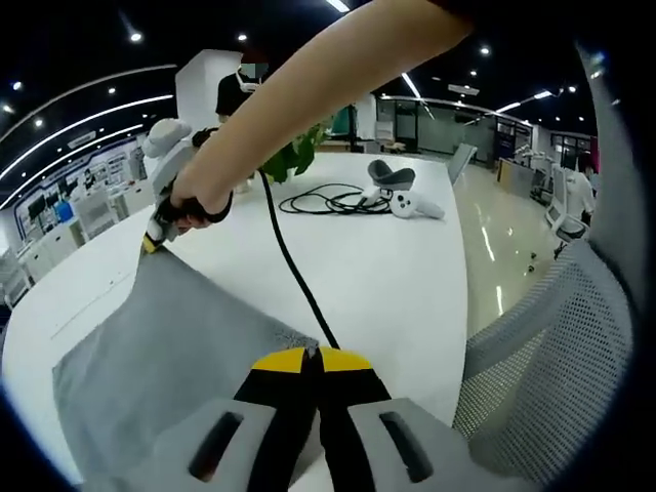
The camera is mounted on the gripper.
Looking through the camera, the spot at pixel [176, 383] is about 0.5ft away.
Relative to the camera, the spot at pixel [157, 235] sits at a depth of 0.7ft.
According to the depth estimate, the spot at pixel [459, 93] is 13.1ft from the camera.
